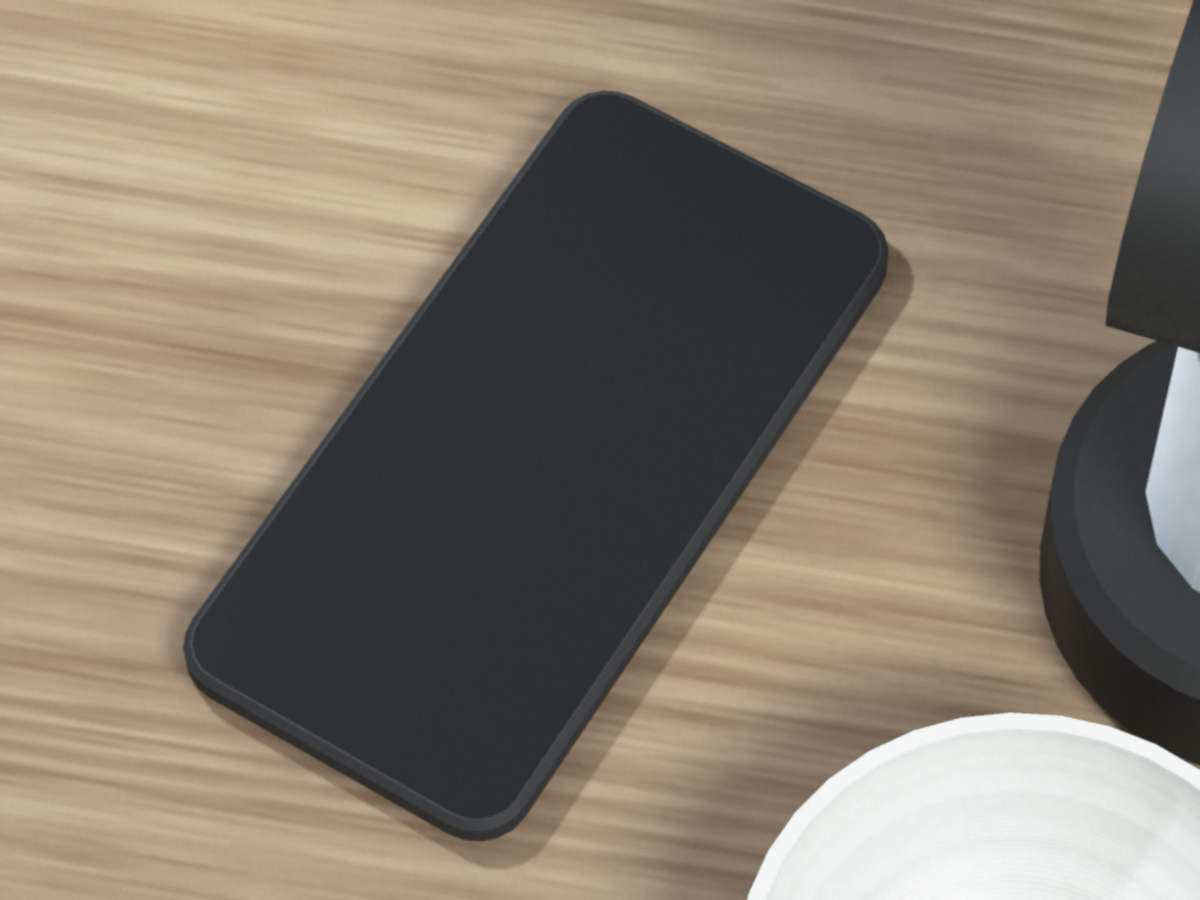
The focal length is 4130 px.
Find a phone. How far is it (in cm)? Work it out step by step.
Position in the image: (536, 464)
Edge pixels: (385, 354), (695, 562)
Apparent span = √((695 - 385)² + (562 - 354)²) = 373 px
Real span ≈ 7.6 cm
Distance from the camera = focal length × real span / apparent span = 4130 × 7.6 / 373 = 84.2 cm
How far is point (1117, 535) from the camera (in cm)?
76.9
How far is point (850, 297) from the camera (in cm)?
82.5
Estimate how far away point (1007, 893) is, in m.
0.77
